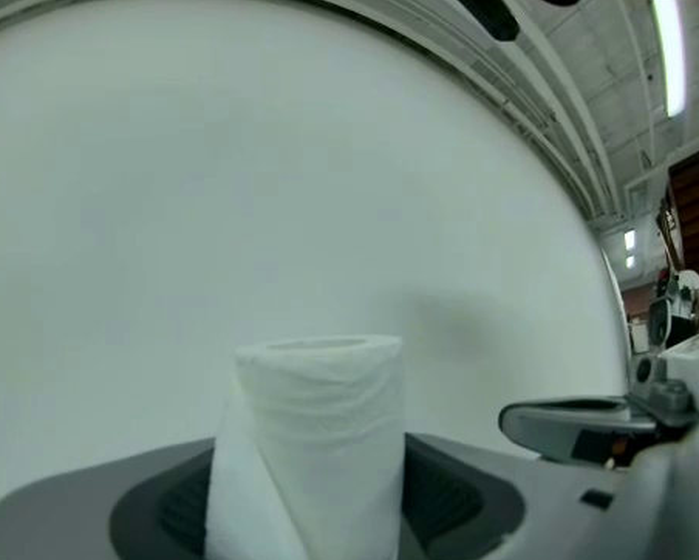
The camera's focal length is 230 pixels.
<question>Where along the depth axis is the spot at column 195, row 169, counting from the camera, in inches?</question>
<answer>Approx. 7.7 inches.</answer>
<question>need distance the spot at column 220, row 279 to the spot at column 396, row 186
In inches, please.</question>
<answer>Approx. 10.4 inches.</answer>
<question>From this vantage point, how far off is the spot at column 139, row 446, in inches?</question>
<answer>Approx. 3.8 inches.</answer>
